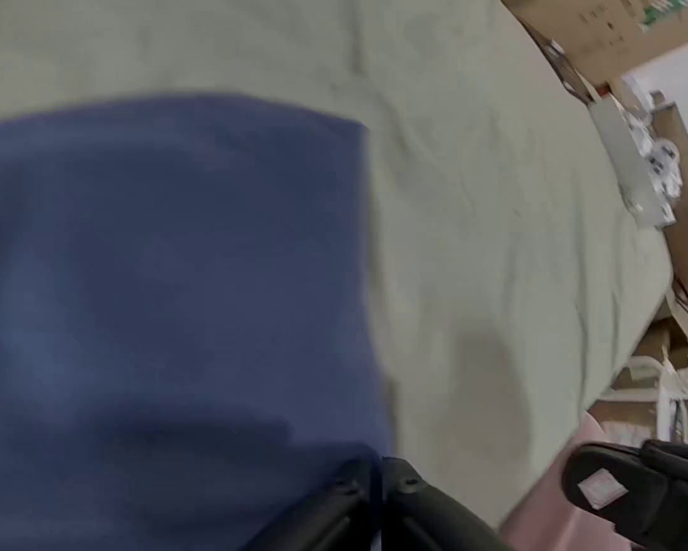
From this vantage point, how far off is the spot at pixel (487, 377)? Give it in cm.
18.0
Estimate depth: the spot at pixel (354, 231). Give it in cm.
15.4
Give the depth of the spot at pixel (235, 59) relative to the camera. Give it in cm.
15.2
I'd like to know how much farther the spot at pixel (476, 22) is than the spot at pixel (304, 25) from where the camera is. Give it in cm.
16.0
